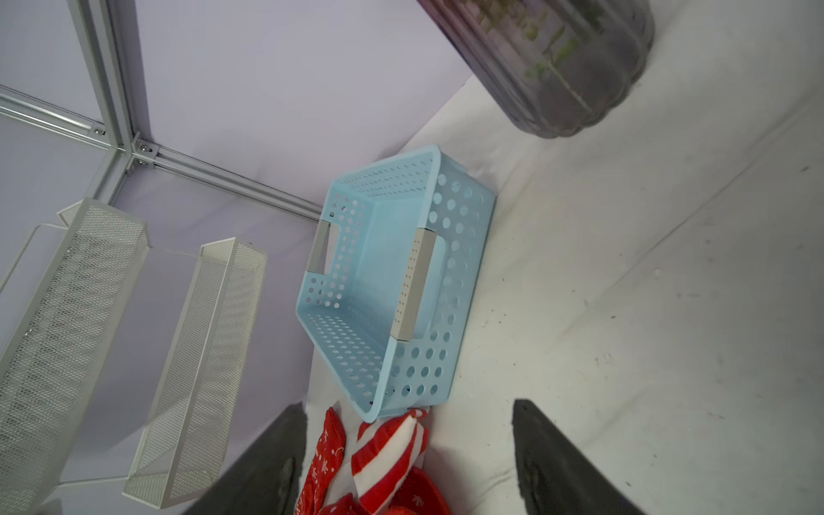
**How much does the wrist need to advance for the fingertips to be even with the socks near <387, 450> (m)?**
0.079

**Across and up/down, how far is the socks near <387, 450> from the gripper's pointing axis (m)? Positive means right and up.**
(-0.017, -0.150)

